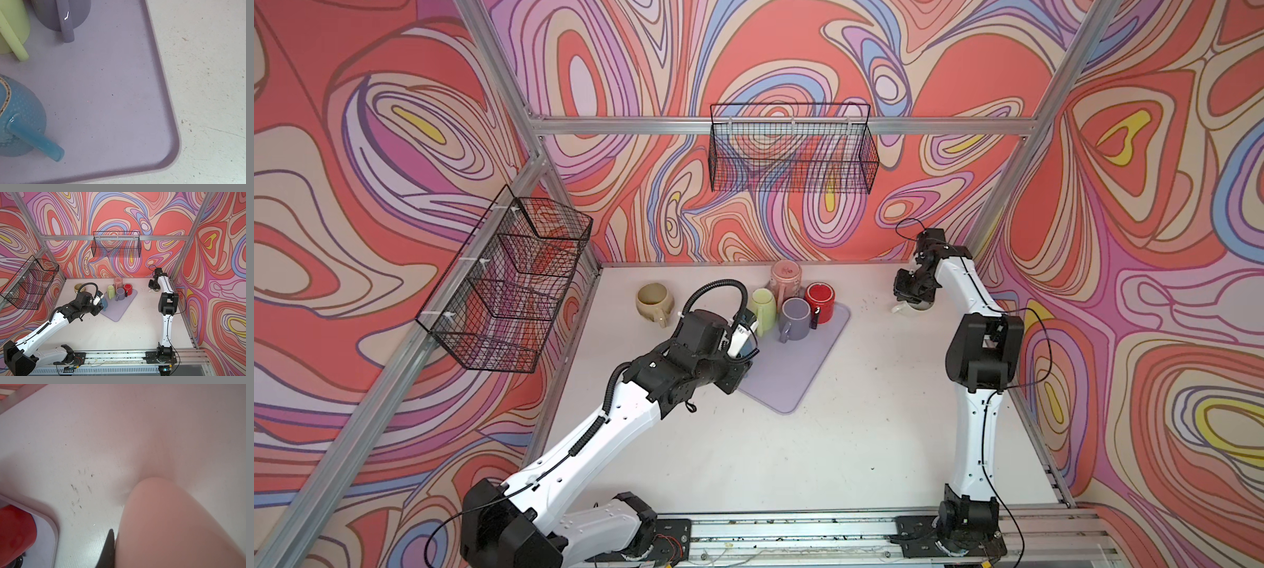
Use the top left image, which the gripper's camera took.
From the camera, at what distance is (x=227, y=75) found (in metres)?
0.35

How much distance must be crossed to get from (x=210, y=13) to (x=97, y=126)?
0.23 metres

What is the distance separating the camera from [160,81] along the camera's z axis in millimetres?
330

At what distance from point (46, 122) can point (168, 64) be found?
18.3 cm

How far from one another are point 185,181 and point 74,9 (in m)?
0.24

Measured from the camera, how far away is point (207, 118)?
1.071ft

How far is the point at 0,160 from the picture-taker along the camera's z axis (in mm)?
272

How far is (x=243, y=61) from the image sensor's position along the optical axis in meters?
0.36

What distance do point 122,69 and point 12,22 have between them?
0.16 meters

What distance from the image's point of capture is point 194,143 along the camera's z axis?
314mm

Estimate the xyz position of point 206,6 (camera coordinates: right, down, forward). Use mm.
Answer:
(119, -119, 378)

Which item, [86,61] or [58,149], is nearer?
[58,149]

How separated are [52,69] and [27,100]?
0.312ft

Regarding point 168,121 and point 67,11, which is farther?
point 168,121

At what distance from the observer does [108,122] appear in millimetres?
304

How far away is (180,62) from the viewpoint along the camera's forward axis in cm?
34.5

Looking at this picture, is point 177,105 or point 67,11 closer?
point 67,11

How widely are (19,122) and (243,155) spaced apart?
10.59 inches

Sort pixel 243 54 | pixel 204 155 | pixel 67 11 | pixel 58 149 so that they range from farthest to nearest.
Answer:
1. pixel 243 54
2. pixel 204 155
3. pixel 67 11
4. pixel 58 149

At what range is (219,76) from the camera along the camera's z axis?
0.35 meters

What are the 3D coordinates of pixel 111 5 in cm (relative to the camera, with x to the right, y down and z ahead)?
(-2.0, -12.3, 35.8)

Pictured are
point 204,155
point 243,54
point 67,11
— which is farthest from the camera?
point 243,54

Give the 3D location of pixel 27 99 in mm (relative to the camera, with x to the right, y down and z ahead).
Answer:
(-99, 8, 229)
